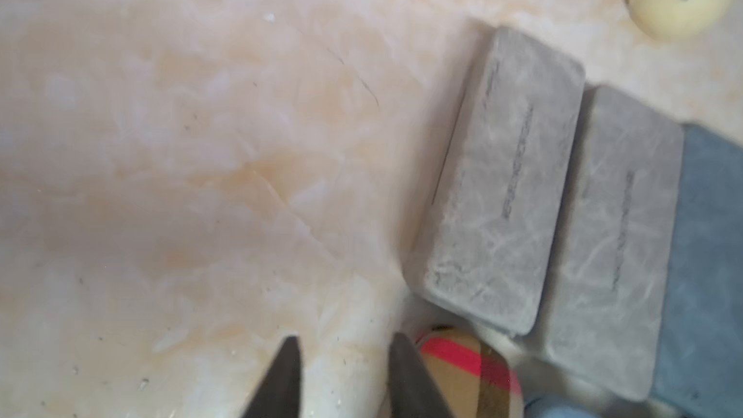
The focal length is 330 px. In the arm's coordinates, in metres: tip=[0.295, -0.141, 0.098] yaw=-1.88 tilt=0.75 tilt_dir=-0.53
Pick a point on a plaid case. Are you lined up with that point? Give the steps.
Plaid case: at (476, 387)
Going straight down, the gripper lands at: (310, 308)
Gap right in the picture ~ 0.071 m
Gap up in the picture ~ -0.028 m
Picture right, in the arm's axes = (cos(yaw), sin(yaw)) = (cos(-1.88), sin(-1.88)) = (-0.304, -0.953)
Picture up, in the arm's axes = (-sin(yaw), cos(yaw)) = (0.953, -0.304)
Move = gap right * picture right + gap up * picture up = 0.071 * (-0.304, -0.953) + (-0.028) * (0.953, -0.304) = (-0.048, -0.059) m
Goal = tip + move = (0.295, -0.141) + (-0.048, -0.059) = (0.247, -0.200) m
Distance to move = sqrt((-0.048)**2 + (-0.059)**2) = 0.076 m
Lined up (within 0.02 m)? 0.076 >= 0.02, so no
